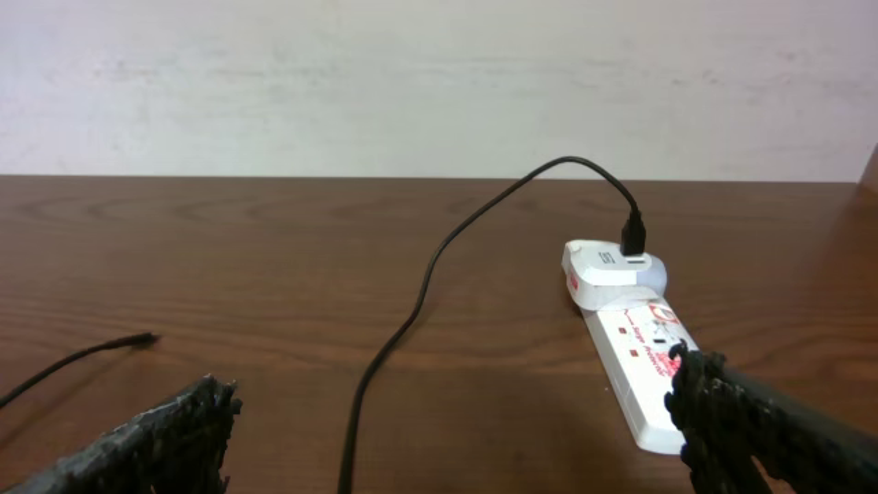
What is the distance between the camera and the white adapter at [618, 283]? [metres] Answer in a sentence.
Measured from the camera, the white adapter is 0.324 metres away.
Relative to where the hand is now, is the white adapter left or right? Answer in a sentence.
Compared with the jaws, the white adapter is off to the right.
